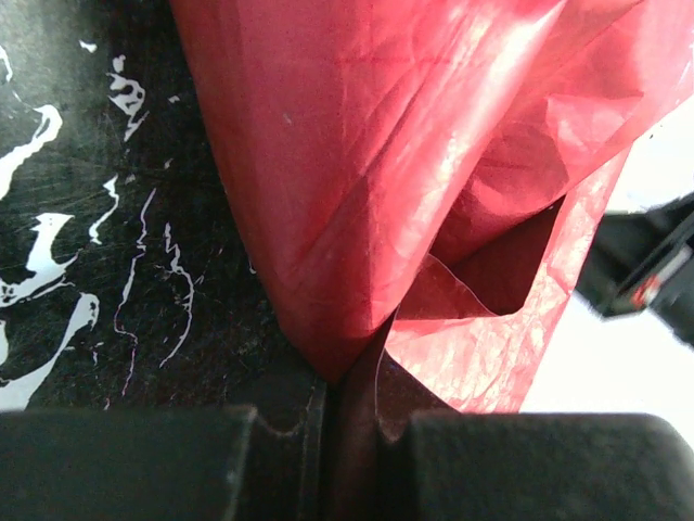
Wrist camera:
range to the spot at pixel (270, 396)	3.2 inches.
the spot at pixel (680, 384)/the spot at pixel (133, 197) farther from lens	The spot at pixel (680, 384).
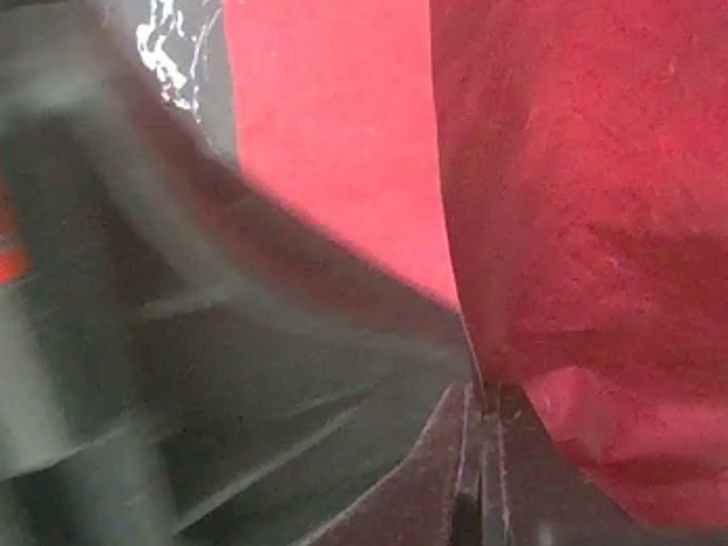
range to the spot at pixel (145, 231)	4.7 inches.
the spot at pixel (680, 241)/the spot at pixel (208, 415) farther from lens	The spot at pixel (680, 241).
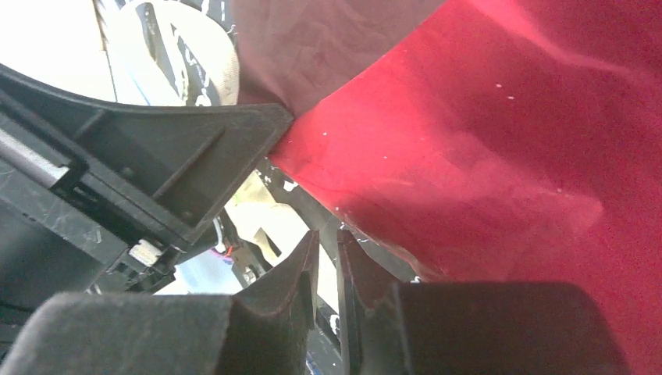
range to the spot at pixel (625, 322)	4.0 inches.
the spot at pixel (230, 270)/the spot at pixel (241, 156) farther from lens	The spot at pixel (230, 270).
